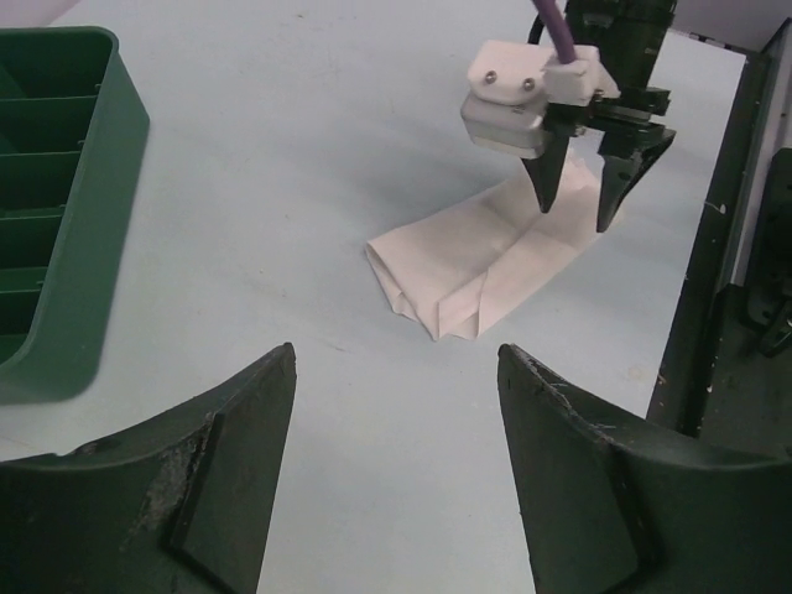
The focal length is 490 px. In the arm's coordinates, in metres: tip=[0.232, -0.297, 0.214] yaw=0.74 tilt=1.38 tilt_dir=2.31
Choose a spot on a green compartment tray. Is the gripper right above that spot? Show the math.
Green compartment tray: pixel (72, 111)
Spot straight below the gripper: (397, 469)
Offset right in the picture ≈ -0.269 m
Offset up in the picture ≈ 0.274 m
Picture right, in the arm's axes = (cos(yaw), sin(yaw)) = (cos(0.74), sin(0.74)) = (0.738, 0.674)
Picture up, in the arm's axes = (-sin(yaw), cos(yaw)) = (-0.674, 0.738)
Move = offset right × picture right + offset up × picture up = -0.269 × (0.738, 0.674) + 0.274 × (-0.674, 0.738) = (-0.383, 0.021) m
Goal = tip + move = (0.232, -0.297) + (-0.383, 0.021) = (-0.151, -0.276) m
Distance to move = √((-0.383)² + 0.021²) = 0.384 m
Lined up (within 0.02 m)? 0.384 ≥ 0.02, so no
